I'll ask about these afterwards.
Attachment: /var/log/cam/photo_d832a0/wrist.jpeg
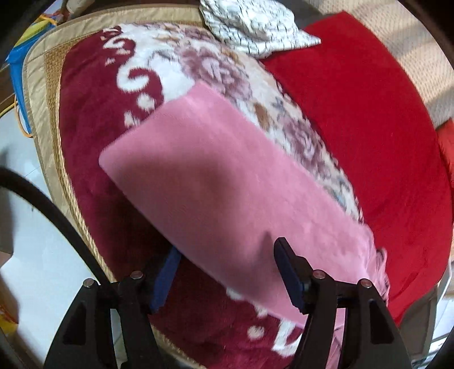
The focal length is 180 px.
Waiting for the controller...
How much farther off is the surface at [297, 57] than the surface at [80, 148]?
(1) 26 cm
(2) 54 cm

(1) 26 cm

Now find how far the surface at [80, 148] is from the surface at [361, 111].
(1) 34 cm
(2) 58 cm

(2) 58 cm

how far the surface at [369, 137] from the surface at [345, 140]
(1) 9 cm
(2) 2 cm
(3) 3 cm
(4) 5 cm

(1) 9 cm

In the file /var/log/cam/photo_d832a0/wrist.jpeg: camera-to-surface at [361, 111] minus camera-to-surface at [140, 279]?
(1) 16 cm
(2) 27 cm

(2) 27 cm

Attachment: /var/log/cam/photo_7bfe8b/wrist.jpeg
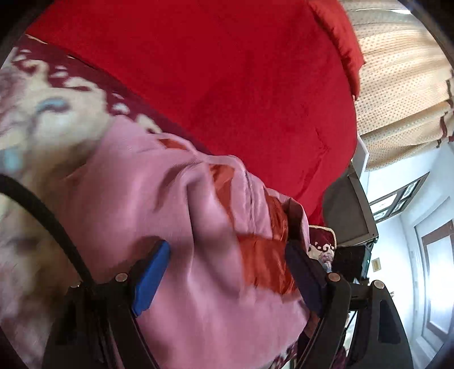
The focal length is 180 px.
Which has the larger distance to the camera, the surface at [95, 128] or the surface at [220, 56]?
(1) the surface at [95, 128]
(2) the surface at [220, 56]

(2) the surface at [220, 56]

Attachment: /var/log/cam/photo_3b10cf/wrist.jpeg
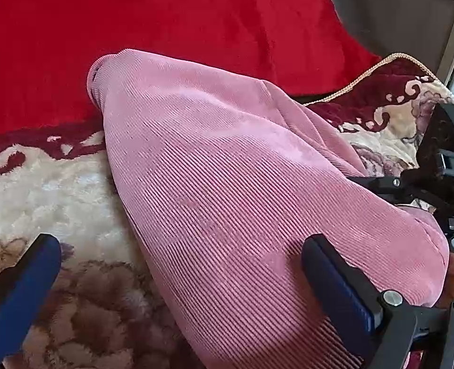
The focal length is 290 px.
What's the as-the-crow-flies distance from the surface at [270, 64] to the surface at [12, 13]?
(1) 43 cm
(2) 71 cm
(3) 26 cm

(1) 43 cm

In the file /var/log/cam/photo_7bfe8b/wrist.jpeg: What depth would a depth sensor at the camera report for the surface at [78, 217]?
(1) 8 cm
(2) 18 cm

(1) 8 cm

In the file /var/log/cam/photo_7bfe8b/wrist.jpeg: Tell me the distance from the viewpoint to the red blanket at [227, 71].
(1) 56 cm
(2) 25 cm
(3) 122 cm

(2) 25 cm

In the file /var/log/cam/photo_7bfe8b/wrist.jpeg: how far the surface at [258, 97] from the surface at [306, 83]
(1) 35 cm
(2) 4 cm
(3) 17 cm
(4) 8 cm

(3) 17 cm

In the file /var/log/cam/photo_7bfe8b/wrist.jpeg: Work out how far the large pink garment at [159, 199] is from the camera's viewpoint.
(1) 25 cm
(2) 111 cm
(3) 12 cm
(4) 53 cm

(3) 12 cm

